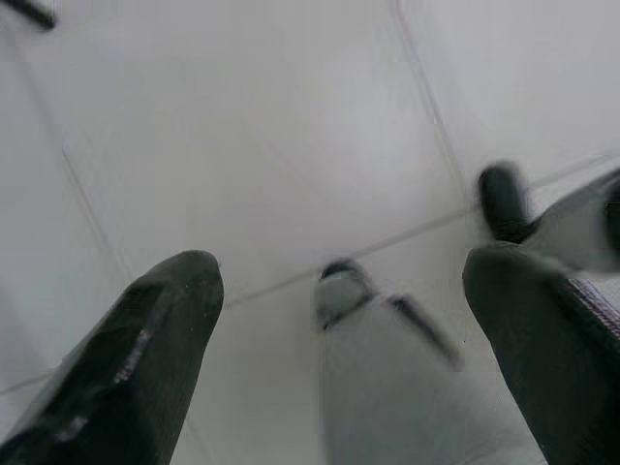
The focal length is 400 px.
Q1. Looking at this photo, what's the depth of the surface at 151,325?
(A) 10.9 cm
(B) 3.9 cm
(C) 6.5 cm
A1. (C)

Q2. Looking at this photo, what's the depth of the surface at 474,206?
(A) 29.2 cm
(B) 61.7 cm
(C) 42.4 cm
(D) 89.8 cm
A2. (B)

Q3. Looking at this photo, what's the depth of the surface at 100,273?
(A) 62.1 cm
(B) 31.8 cm
A3. (A)

Q4. Looking at this photo, what's the depth of the surface at 118,301?
(A) 7.2 cm
(B) 3.4 cm
A4. (A)

Q5. Looking at this photo, what's the depth of the surface at 355,244?
(A) 63.1 cm
(B) 99.2 cm
(C) 155.9 cm
(D) 40.1 cm
A5. (A)

Q6. Looking at this photo, what's the depth of the surface at 89,179?
(A) 61.4 cm
(B) 39.9 cm
A6. (A)

Q7. The surface at 431,220 is how far from the camera?
(A) 42.4 cm
(B) 62.2 cm
A7. (B)

